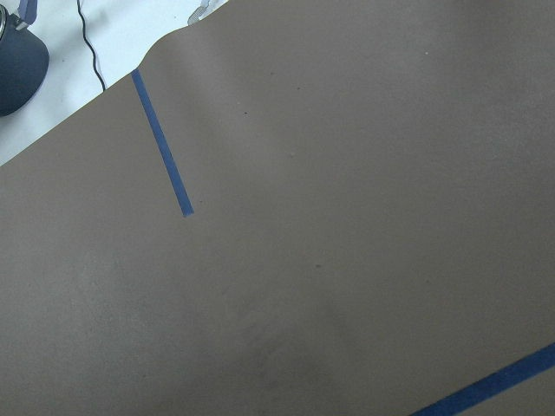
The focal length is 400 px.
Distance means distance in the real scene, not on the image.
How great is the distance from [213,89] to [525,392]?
0.33 meters

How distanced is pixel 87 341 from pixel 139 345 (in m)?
0.06

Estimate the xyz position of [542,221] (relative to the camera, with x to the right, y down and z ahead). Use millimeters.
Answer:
(161, 7, 244)

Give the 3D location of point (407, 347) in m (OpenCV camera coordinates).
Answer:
(0.080, 0.084, 0.249)

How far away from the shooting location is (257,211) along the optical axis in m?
0.32

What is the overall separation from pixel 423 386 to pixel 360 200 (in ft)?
0.41

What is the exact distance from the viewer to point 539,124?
0.864ft

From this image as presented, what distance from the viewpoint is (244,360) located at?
284 mm

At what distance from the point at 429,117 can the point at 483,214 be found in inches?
3.21

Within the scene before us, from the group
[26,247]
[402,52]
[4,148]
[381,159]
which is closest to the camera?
[381,159]

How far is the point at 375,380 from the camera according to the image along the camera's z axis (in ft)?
0.82

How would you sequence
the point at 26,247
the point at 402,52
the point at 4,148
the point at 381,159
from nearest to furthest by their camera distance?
the point at 381,159 < the point at 402,52 < the point at 26,247 < the point at 4,148

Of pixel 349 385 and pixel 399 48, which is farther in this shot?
pixel 399 48

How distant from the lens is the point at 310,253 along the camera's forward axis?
0.959 ft

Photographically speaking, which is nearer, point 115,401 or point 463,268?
point 463,268

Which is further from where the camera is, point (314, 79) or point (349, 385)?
point (314, 79)

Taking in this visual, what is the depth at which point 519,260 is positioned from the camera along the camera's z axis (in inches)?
9.53

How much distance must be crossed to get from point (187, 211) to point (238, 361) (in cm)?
13.2

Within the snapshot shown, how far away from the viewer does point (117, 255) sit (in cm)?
35.9

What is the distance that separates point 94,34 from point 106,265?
477 mm

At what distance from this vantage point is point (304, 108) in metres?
0.34

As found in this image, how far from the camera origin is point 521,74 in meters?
0.28

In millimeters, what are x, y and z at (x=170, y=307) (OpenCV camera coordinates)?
(-85, 77, 321)
